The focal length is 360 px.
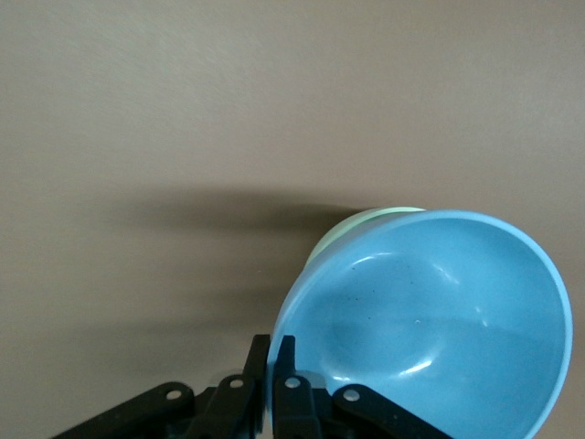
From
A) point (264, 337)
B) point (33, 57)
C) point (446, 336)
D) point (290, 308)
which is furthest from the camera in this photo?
point (33, 57)

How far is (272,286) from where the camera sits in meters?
0.280

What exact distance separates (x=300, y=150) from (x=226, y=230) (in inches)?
3.14

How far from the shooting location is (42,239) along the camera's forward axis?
0.784 ft

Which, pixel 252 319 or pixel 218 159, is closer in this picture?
pixel 218 159

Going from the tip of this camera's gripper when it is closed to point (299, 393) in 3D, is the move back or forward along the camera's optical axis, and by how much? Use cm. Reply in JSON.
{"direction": "back", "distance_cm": 5.2}

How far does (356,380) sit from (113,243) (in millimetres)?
186

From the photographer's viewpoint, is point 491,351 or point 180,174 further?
point 180,174

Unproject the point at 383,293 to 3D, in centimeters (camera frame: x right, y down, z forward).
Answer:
(4.4, 3.5, 17.8)

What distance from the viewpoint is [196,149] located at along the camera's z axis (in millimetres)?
244

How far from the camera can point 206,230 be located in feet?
0.851

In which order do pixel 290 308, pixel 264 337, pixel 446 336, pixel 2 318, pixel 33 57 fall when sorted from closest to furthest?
pixel 290 308 → pixel 264 337 → pixel 446 336 → pixel 33 57 → pixel 2 318

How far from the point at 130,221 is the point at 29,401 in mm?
161

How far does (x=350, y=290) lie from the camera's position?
0.175 meters

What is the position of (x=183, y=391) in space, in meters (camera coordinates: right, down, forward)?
(-0.035, 0.053, 0.111)

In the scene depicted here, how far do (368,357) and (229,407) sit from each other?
0.336ft

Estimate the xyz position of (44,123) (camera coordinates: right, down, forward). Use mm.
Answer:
(-159, -63, 222)

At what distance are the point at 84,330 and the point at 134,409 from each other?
0.638ft

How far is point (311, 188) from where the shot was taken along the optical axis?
0.267 meters

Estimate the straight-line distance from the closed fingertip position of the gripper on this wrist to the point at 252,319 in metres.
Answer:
0.124

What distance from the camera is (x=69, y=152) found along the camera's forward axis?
0.229m

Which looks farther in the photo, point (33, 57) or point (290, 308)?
point (33, 57)

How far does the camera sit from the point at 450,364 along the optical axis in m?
0.179

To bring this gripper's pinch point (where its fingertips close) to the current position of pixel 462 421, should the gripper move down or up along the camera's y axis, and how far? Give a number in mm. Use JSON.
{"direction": "down", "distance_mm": 32}

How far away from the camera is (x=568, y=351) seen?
143mm

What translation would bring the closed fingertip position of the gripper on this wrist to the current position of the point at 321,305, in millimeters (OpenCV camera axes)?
(23, -22, 10)

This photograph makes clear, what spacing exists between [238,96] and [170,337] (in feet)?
0.616
